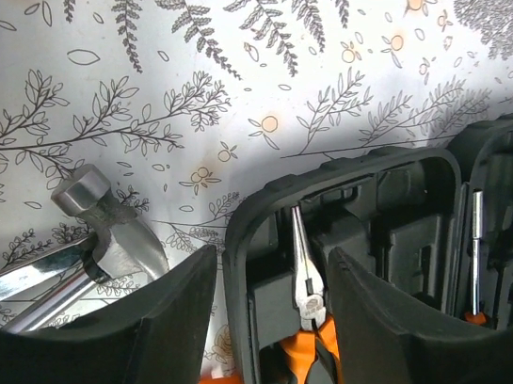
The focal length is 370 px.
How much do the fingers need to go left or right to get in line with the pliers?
right: 20 mm
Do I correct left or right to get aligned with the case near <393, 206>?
right
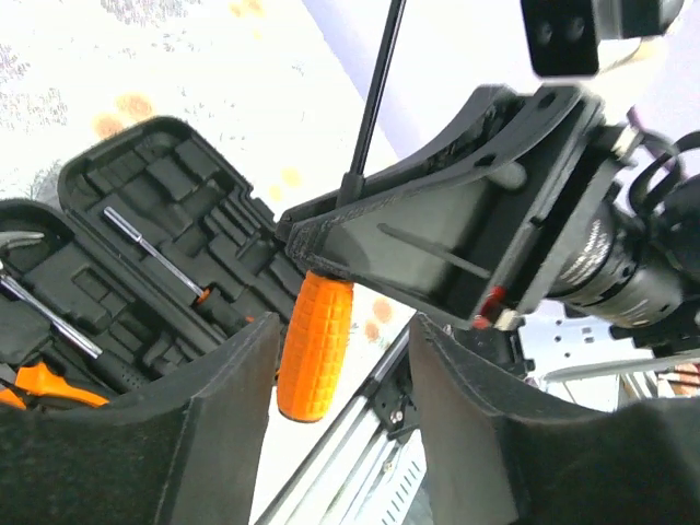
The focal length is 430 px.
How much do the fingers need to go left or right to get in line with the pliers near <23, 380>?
left: 198 mm
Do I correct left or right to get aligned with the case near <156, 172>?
left
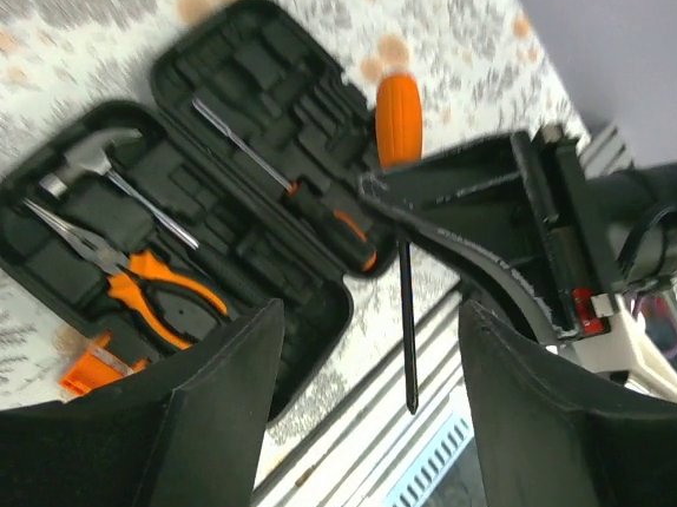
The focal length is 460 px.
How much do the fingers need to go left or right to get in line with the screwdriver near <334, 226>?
left: 35 mm
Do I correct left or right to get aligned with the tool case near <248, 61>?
left
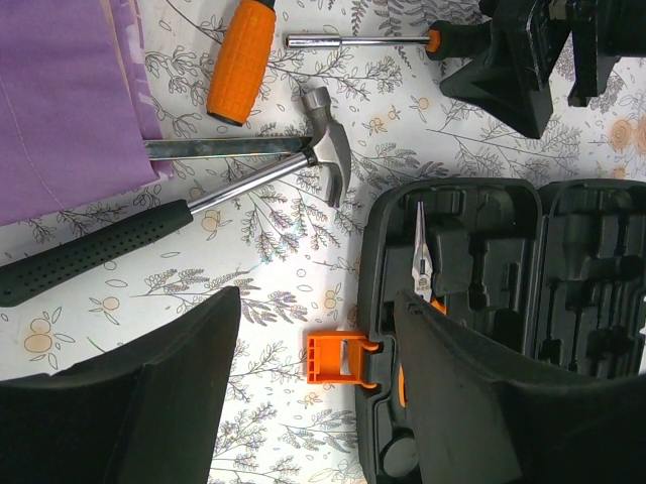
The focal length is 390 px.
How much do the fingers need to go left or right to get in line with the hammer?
left: 145 mm
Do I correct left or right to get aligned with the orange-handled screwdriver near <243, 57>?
left
